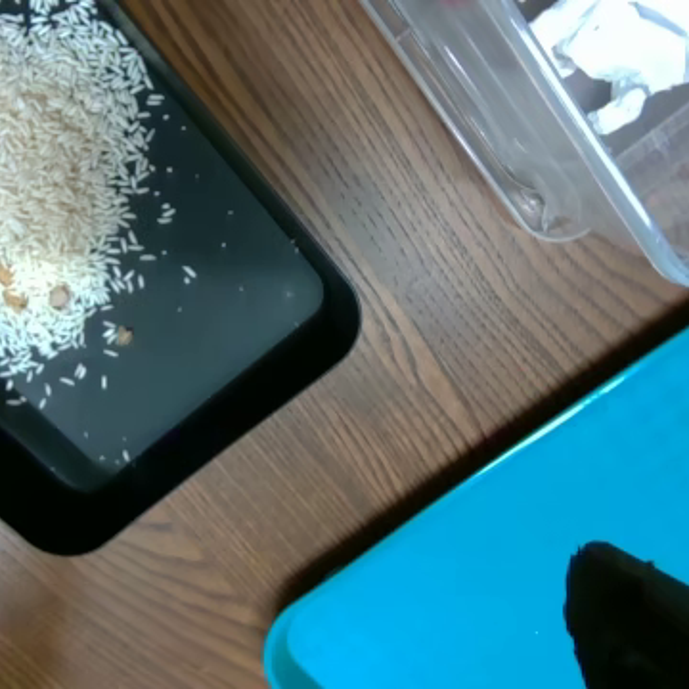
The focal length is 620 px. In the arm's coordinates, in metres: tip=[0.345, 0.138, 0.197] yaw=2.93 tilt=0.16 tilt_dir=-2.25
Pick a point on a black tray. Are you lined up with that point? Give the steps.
Black tray: at (244, 333)
Going straight down, the gripper lands at: (242, 284)
Gap right in the picture ≈ 0.001 m
Gap up in the picture ≈ -0.023 m
Picture right, in the arm's axes = (cos(yaw), sin(yaw)) = (cos(2.93), sin(2.93)) = (-0.978, 0.210)
Picture up, in the arm's axes = (-sin(yaw), cos(yaw)) = (-0.210, -0.978)
Move = gap right * picture right + gap up * picture up = 0.001 * (-0.978, 0.210) + (-0.023) * (-0.210, -0.978) = (0.004, 0.023) m
Target = tip + move = (0.345, 0.138) + (0.004, 0.023) = (0.349, 0.161) m
Distance to move = sqrt(0.004^2 + 0.023^2) = 0.023 m
Lined up (within 0.02 m)? 0.023 >= 0.02, so no
